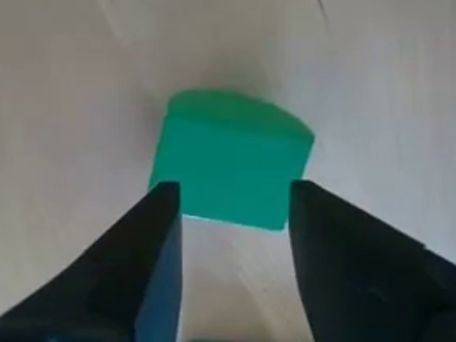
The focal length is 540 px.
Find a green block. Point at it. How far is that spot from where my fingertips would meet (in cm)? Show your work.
Where the fingertips would meet: at (233, 211), depth ≈ 10.9 cm
Green block: at (236, 141), depth ≈ 13.7 cm
Forward = object depth - fingertip depth = 13.7 - 10.9 = 2.8 cm
Right of the fingertips ≈ 0.3 cm
Down from the fingertips ≈ -1.3 cm
Straight-line distance = √(forward² + right² + down²) = √(2.8² + 0.3² + (-1.3)²) = 3.1 cm
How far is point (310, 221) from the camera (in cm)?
9.1
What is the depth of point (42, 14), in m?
0.143
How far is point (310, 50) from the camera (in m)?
0.148
